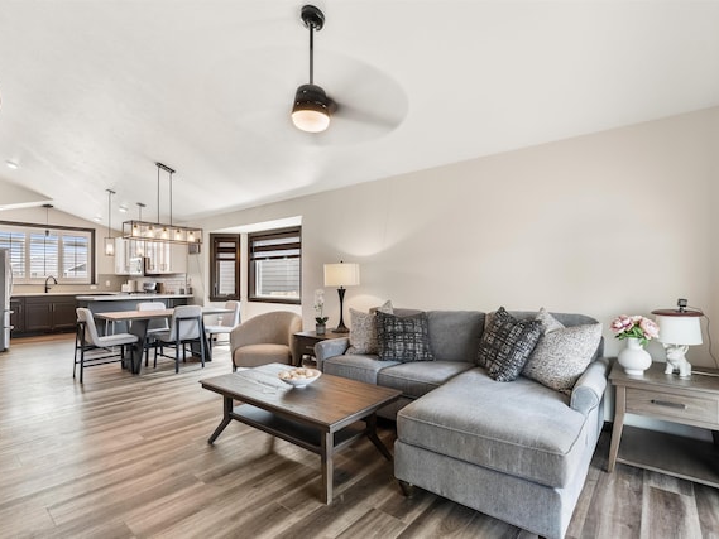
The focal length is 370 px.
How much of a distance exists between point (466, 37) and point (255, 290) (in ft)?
19.1

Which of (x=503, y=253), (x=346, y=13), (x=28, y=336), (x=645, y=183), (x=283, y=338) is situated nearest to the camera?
(x=346, y=13)

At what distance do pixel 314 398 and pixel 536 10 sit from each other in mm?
2608

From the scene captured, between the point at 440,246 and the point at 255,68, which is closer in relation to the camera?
the point at 255,68

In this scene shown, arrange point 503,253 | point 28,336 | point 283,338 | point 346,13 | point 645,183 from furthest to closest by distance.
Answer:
point 28,336, point 283,338, point 503,253, point 645,183, point 346,13

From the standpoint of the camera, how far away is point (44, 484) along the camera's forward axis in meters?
2.31

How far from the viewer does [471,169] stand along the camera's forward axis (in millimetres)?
3557

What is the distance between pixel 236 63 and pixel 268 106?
20.2 inches

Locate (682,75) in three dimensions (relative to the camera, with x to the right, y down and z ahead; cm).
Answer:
(203, -122, 222)

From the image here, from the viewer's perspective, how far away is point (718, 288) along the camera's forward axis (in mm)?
2405

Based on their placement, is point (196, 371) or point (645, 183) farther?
point (196, 371)

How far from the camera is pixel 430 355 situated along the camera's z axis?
3.25 meters

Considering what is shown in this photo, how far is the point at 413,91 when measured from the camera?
2.79 metres

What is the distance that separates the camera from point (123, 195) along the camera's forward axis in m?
6.55

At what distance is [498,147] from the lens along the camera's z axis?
3.29 metres

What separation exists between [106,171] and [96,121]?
164cm

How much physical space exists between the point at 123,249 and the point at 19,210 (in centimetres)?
203

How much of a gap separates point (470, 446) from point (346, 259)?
312cm

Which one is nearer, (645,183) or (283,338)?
(645,183)

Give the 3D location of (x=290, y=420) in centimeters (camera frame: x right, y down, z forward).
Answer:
(-47, 104, 256)

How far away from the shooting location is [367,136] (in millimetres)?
3550

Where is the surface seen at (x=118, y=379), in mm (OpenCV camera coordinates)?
(-2945, 1348, 4670)

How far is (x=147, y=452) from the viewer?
268cm
